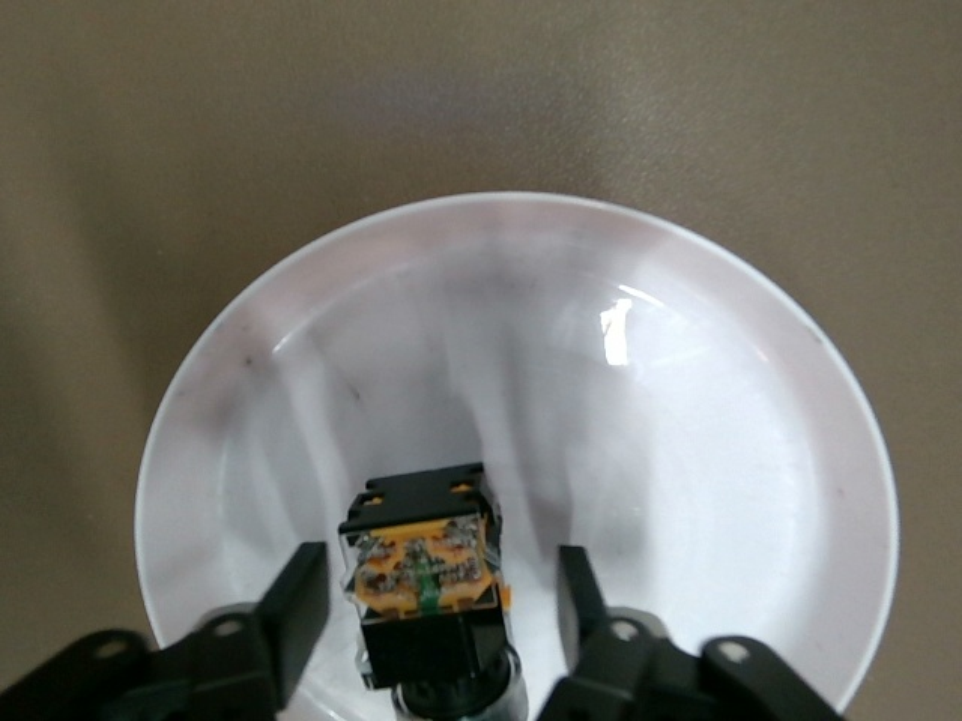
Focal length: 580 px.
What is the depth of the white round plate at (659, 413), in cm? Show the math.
Actual size ≈ 17.3 cm
Opposite edges: (173, 381), (896, 525)
Apparent size = √((896 - 173)² + (525 - 381)²) = 737 px
Depth = focal length × actual size / apparent size = 580 × 17.3 / 737 = 13.6 cm
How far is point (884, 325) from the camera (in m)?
0.143
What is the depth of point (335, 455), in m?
0.151
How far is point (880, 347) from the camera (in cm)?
14.4
